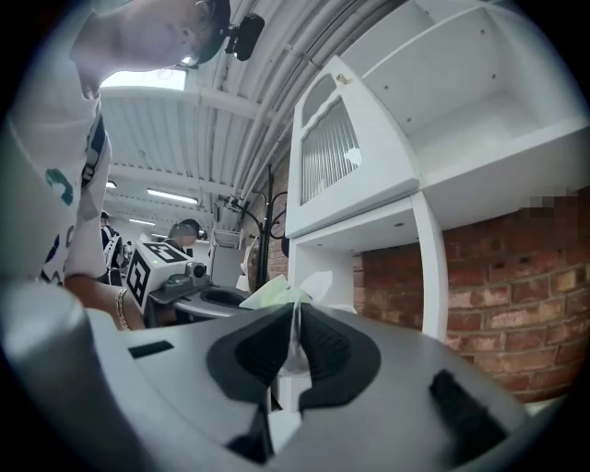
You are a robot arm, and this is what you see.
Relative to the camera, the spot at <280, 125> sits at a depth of 1.25 m.
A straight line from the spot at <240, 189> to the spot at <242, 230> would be 0.97 m long.
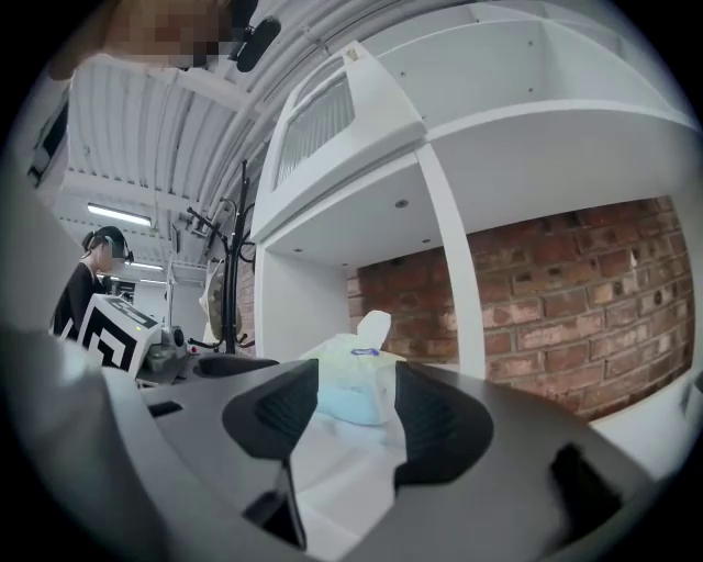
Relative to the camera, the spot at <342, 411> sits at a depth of 0.14 m.
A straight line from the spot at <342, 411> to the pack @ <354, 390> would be 0.03 m long.
